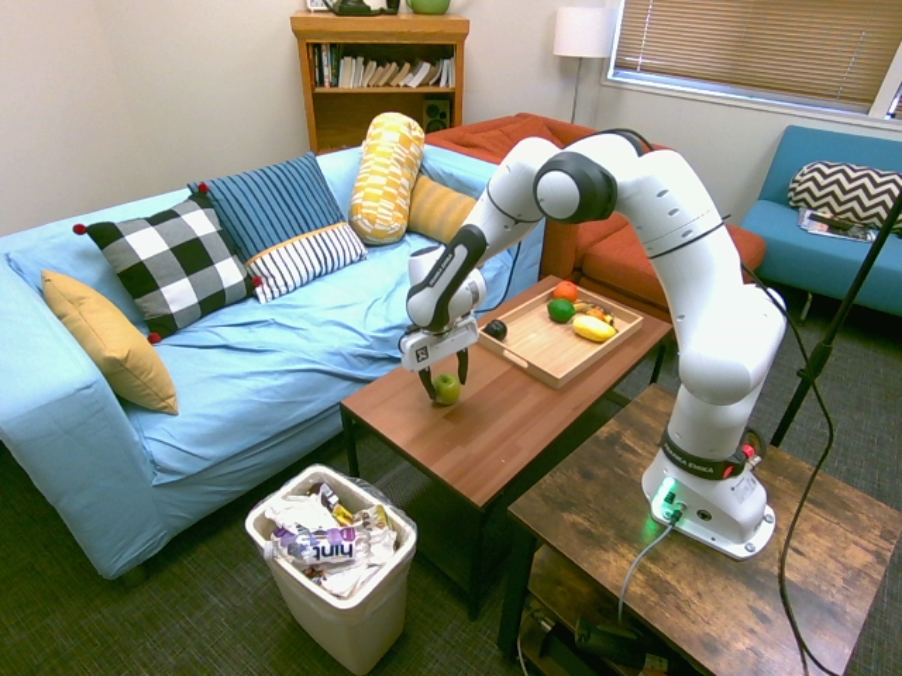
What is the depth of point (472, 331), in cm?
130.3
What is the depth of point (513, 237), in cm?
96.6
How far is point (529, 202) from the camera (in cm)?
90.9
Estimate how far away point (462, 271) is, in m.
0.991
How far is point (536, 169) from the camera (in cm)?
87.4
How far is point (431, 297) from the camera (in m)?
1.049
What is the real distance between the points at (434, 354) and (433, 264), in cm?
21.4
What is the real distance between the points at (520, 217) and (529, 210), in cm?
2.1
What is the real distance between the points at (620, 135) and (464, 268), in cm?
32.8
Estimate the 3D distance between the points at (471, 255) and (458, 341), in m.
0.349
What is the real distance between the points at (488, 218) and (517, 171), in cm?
9.8
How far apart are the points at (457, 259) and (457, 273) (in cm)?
2.5
